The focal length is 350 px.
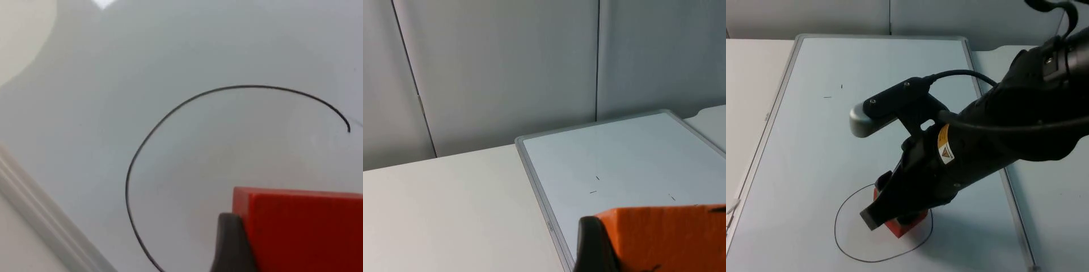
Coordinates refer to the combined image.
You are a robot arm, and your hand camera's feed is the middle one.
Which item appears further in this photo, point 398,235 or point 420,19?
point 420,19

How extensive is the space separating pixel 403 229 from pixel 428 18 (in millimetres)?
383

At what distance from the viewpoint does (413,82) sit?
0.712 meters

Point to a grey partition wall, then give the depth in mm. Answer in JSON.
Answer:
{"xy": [498, 67], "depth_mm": 736}

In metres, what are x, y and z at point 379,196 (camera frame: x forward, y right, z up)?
(0.662, -0.315, -0.102)

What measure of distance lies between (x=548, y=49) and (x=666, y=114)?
0.336 metres

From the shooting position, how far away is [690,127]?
794 millimetres

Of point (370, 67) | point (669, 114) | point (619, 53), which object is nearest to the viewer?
point (370, 67)

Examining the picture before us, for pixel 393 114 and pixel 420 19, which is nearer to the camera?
pixel 420 19

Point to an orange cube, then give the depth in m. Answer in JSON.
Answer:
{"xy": [663, 238], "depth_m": 0.108}

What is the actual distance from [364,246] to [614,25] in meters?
0.628

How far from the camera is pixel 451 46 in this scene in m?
0.691

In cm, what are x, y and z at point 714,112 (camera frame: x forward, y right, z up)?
(86.8, 41.6, 7.3)

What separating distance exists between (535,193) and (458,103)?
27.6cm

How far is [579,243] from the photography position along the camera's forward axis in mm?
94

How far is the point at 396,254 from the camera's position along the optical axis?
542mm

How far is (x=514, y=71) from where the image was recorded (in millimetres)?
749

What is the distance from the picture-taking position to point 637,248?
0.108 meters

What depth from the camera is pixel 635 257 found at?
0.354 feet
